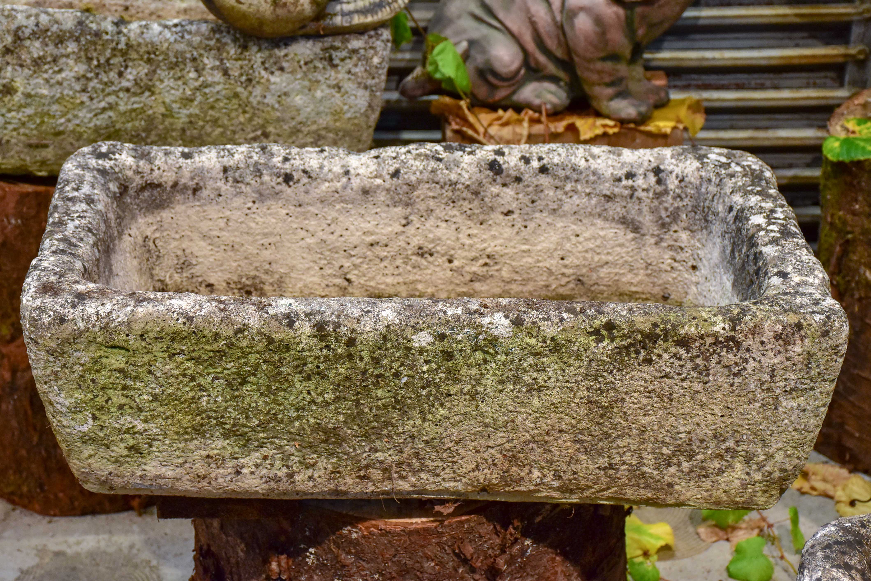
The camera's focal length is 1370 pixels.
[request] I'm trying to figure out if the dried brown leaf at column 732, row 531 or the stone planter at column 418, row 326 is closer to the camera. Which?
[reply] The stone planter.
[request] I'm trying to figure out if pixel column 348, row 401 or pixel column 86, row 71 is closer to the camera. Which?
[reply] Pixel column 348, row 401.
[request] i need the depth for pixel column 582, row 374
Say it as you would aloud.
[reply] Eighty-nine centimetres.
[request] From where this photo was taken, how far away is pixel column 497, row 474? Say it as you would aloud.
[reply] Ninety-two centimetres.
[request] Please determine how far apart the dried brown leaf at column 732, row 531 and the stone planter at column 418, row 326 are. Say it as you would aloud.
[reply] Fifty-eight centimetres.
